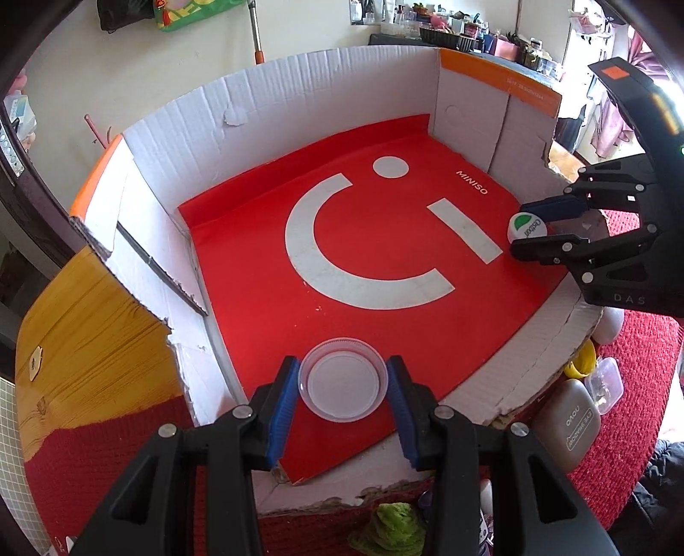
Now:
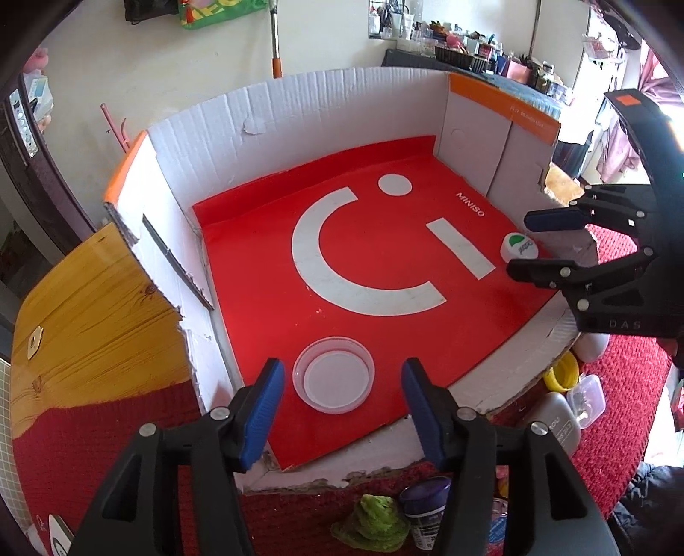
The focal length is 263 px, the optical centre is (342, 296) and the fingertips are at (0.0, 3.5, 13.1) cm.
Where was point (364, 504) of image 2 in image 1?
[381, 514]
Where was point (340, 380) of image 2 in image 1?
[347, 384]
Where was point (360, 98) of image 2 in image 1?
[346, 79]
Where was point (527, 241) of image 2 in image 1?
[535, 221]
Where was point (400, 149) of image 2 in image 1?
[393, 129]
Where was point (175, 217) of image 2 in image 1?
[159, 221]
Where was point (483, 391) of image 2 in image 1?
[503, 387]
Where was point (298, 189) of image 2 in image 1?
[288, 179]
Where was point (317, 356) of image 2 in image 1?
[320, 358]
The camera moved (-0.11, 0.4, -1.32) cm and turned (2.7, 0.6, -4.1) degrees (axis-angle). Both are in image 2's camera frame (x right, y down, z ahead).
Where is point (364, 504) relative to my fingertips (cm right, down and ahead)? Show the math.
In image 1: (381, 514)
Lens distortion: too large to triangulate
Depth by eye ≈ 9.3 cm
Right of the camera ≈ 1.0 cm
Down from the camera ≈ 9.6 cm
Offset = (right, down, depth) - fingertips = (1.0, 9.6, 9.3) - (0.0, 3.5, 13.1) = (1.0, 6.1, -3.8) cm
Between the fingers? no
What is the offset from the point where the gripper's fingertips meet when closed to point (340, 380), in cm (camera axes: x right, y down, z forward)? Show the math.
In image 1: (347, 384)
Lens distortion: small
With the camera's turn undone = (347, 384) rotated by (-2.7, -0.6, 4.1) degrees = (337, 398)
Parallax in y = 398 - 380 = 18 px
Pixels from centre = 398 - 296 = 102 px
Depth = (focal length · move down - pixels from centre · move ahead) / parallax = (263 · 0.4 - 102 · (-1.32)) / 18 = (105.2 - (-134.64)) / 18 = 239.84 / 18 = 13.3 cm
Right of the camera ≈ -0.1 cm
Down from the camera ≈ 4.4 cm
Offset = (right, down, depth) - fingertips = (-0.1, 4.4, 13.3) - (0.0, 3.5, 13.1) = (-0.1, 0.9, 0.2) cm
Between the fingers? yes
